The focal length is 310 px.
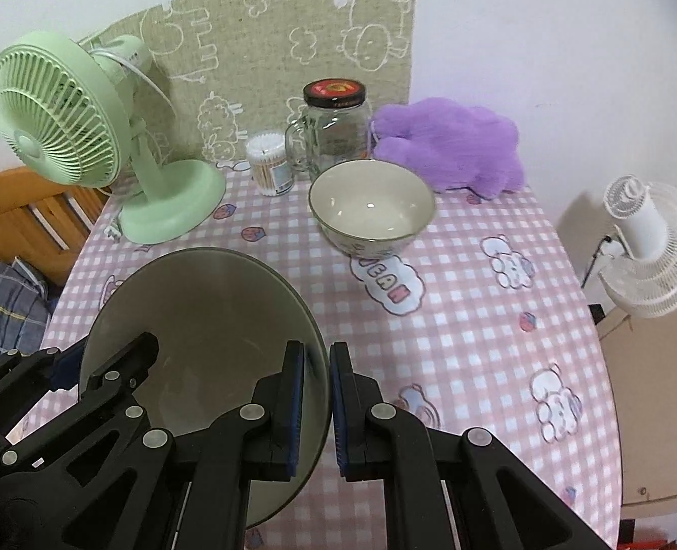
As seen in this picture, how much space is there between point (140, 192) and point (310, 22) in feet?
1.144

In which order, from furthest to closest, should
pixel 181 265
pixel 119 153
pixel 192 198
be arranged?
pixel 192 198 > pixel 119 153 > pixel 181 265

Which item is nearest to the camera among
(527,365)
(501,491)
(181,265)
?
(501,491)

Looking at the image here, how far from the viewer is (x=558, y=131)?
0.413 meters

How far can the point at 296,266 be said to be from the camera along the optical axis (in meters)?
0.339

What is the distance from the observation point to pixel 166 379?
144 millimetres

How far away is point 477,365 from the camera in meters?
0.271

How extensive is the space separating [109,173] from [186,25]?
230mm

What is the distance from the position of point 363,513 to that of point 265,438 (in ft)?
0.663

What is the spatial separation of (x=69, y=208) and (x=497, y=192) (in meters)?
0.829

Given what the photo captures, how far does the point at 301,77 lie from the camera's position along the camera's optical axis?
366 millimetres

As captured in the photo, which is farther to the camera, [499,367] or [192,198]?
[192,198]

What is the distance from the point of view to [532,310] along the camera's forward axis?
0.994ft

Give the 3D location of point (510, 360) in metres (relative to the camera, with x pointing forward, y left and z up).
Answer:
(0.271, -0.175, -0.086)

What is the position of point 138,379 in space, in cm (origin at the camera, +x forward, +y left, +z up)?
(12.0, 9.4, -5.1)

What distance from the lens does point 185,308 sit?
14.6 cm

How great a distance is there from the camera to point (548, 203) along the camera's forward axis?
555mm

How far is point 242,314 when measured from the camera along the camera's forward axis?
0.144 metres

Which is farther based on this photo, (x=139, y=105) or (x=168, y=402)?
(x=139, y=105)

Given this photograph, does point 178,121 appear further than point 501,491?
Yes

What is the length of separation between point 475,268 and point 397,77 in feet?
0.918

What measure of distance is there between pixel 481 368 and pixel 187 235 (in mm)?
378

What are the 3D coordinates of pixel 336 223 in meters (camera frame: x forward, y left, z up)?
(0.335, 0.002, 0.056)
